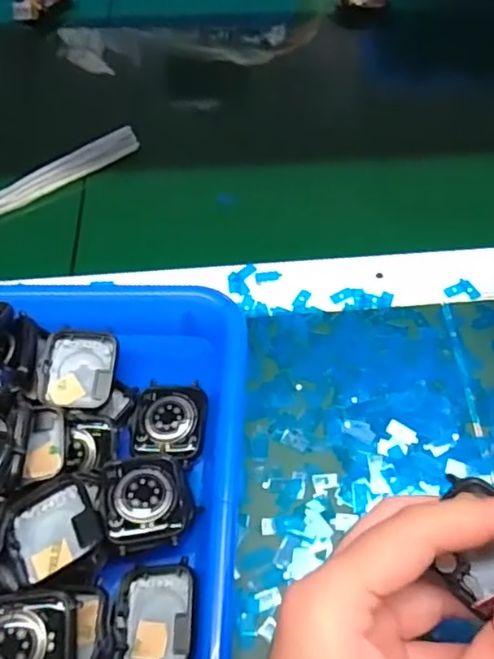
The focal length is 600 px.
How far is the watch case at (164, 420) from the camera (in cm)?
31.1
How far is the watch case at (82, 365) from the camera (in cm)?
31.8
